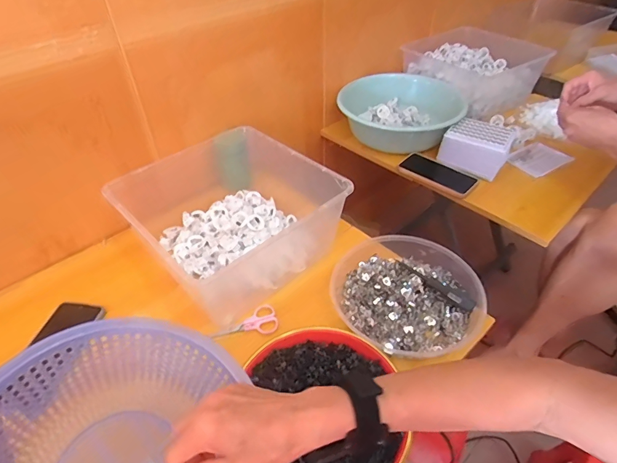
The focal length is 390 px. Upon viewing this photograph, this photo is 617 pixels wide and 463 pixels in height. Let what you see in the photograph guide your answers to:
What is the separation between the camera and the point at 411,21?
1126 mm

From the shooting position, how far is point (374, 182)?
1197mm

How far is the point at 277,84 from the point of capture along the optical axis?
2.884 feet

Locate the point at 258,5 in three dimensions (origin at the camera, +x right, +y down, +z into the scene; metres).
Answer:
(-0.098, -0.443, 0.772)

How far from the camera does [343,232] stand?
755 millimetres

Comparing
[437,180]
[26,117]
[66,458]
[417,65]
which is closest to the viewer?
[66,458]

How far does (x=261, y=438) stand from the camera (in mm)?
293

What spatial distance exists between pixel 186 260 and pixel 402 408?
0.466m

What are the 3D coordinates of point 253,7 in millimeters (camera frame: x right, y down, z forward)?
(-107, -435, 764)

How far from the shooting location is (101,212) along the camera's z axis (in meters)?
0.729

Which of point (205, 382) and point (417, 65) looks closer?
point (205, 382)

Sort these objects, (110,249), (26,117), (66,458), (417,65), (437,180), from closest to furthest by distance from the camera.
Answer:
(66,458) → (26,117) → (110,249) → (437,180) → (417,65)

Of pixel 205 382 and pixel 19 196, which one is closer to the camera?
pixel 205 382

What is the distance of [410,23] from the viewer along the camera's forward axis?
1.129 metres

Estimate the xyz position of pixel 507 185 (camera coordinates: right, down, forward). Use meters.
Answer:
(0.426, -0.098, 0.841)

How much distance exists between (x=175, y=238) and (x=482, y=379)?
22.23 inches

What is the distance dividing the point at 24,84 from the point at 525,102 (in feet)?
3.763

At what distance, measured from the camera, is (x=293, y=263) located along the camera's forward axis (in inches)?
26.60

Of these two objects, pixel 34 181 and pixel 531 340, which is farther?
pixel 531 340

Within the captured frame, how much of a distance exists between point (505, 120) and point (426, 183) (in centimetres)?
34.9

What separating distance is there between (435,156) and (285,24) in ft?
1.409

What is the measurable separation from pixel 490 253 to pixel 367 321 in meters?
0.826

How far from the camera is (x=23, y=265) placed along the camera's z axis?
0.681 m
